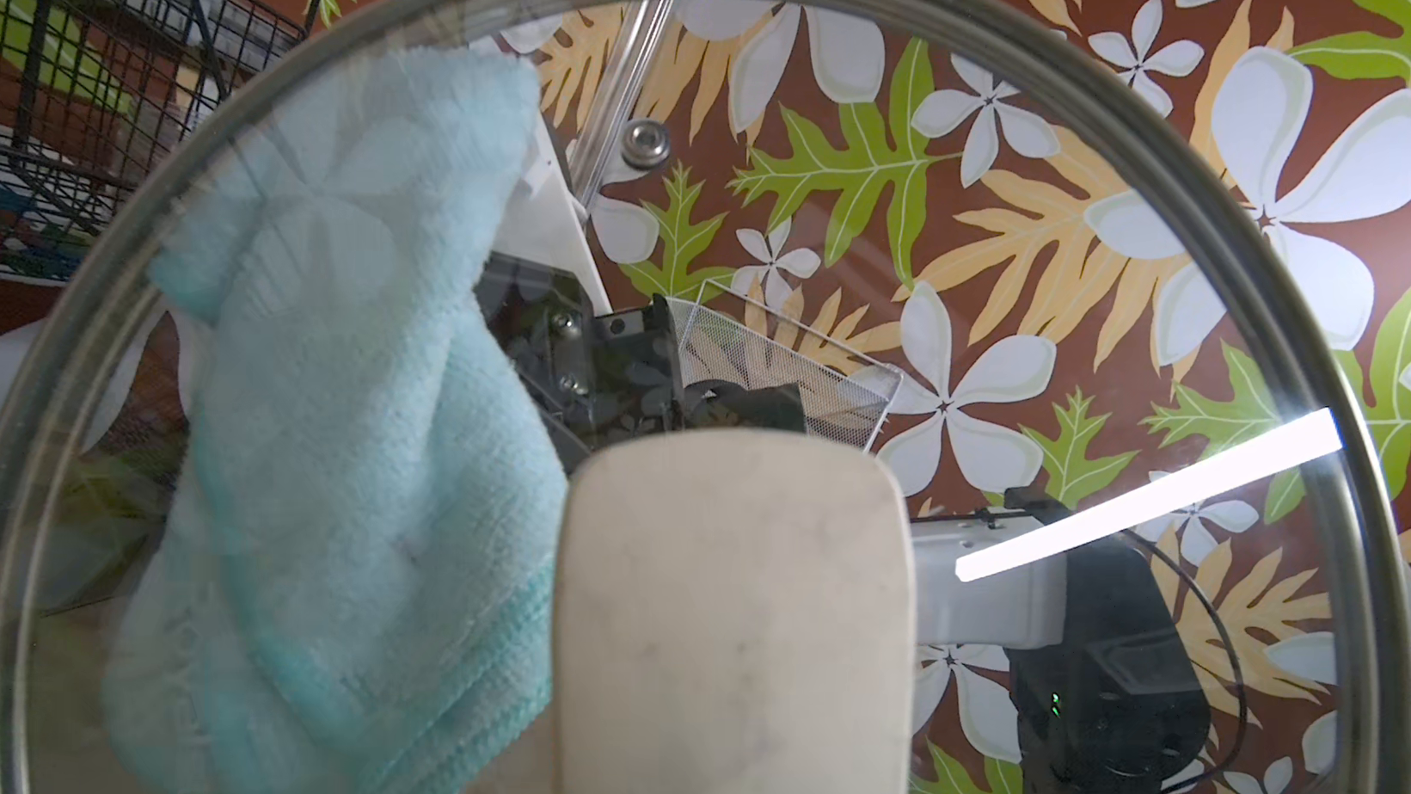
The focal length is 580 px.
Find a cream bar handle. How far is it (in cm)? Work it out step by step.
Location: (732, 690)
Endpoints: (554, 717), (909, 717)
Apparent size = 909 - 554 = 355 px
True size ≈ 3.9 cm
Distance = focal length · true size / apparent size = 580 · 3.9 / 355 = 6.4 cm
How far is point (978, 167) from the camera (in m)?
0.596
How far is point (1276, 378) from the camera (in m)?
0.141
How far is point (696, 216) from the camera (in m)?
0.691
